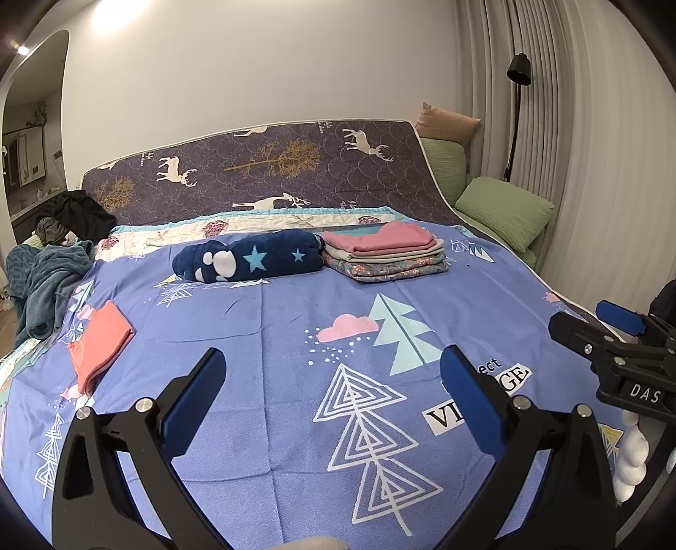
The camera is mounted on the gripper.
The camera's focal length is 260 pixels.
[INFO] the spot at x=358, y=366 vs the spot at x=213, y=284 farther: The spot at x=213, y=284
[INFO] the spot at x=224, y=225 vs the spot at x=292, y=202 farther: The spot at x=292, y=202
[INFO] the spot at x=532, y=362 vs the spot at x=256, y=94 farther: The spot at x=256, y=94
